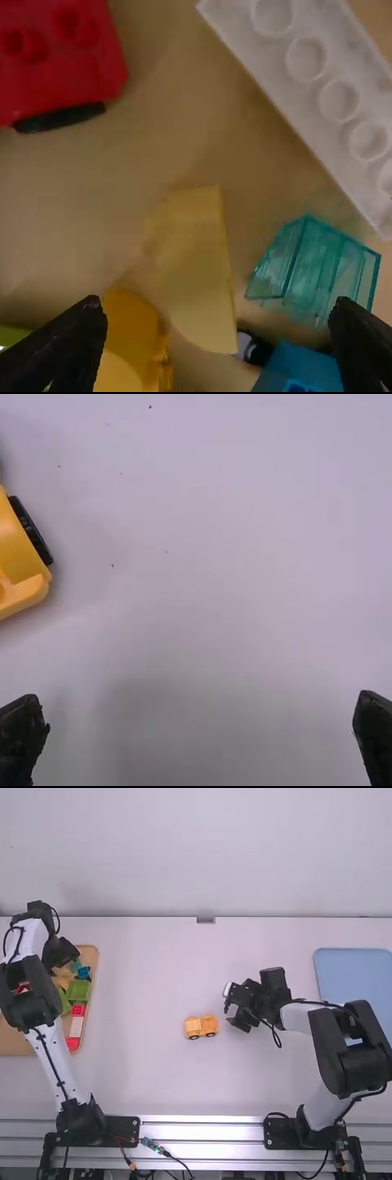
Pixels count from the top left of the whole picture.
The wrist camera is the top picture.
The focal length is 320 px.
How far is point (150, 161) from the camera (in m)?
0.117
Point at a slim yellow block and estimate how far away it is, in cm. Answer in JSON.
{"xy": [195, 273], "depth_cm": 9.5}
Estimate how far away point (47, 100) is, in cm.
8.6
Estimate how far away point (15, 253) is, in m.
0.131
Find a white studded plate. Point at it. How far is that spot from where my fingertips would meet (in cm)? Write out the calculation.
Where the fingertips would meet: at (216, 314), depth ≈ 9.5 cm
White studded plate: at (338, 102), depth ≈ 9.9 cm
Forward = object depth - fingertip depth = 9.9 - 9.5 = 0.4 cm
Right of the fingertips ≈ 3.8 cm
Down from the fingertips ≈ -6.5 cm
Distance = √(forward² + right² + down²) = √(0.4² + 3.8² + (-6.5)²) = 7.5 cm
